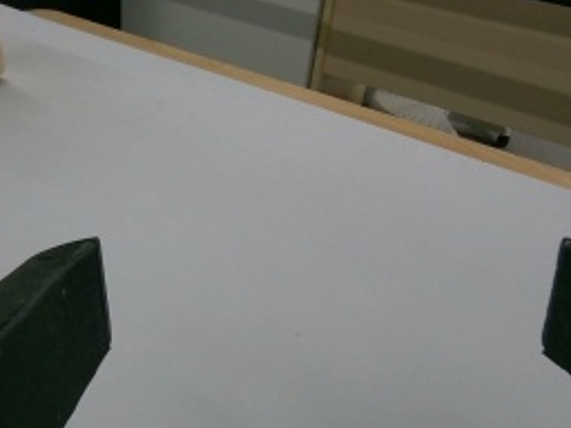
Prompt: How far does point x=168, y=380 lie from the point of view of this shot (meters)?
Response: Roughly 0.178 meters.

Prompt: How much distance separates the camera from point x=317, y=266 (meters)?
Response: Approximately 0.248 meters.

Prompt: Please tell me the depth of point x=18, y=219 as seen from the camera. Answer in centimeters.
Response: It's about 24.5 centimeters away.

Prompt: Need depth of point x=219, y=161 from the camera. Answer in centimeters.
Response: 32.8 centimeters, roughly.

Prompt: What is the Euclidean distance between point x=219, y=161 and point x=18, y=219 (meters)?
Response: About 0.129 meters apart.

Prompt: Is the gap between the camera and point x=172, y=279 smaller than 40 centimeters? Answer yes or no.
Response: yes

